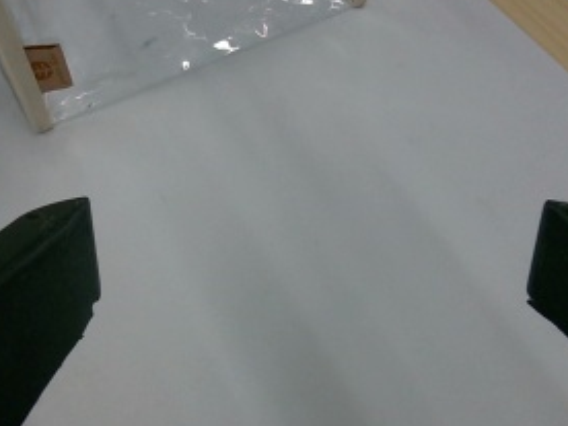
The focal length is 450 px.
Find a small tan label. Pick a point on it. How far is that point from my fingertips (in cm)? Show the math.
Where the fingertips would meet: pixel (310, 212), depth ≈ 11.2 cm
Small tan label: pixel (46, 58), depth ≈ 23.6 cm
Forward = object depth - fingertip depth = 23.6 - 11.2 = 12.4 cm
Right of the fingertips ≈ -13.0 cm
Down from the fingertips ≈ -7.4 cm
Distance = √(forward² + right² + down²) = √(12.4² + (-13.0)² + (-7.4)²) = 19.4 cm
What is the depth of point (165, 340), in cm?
22.5
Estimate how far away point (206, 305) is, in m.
0.234
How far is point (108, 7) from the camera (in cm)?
32.2
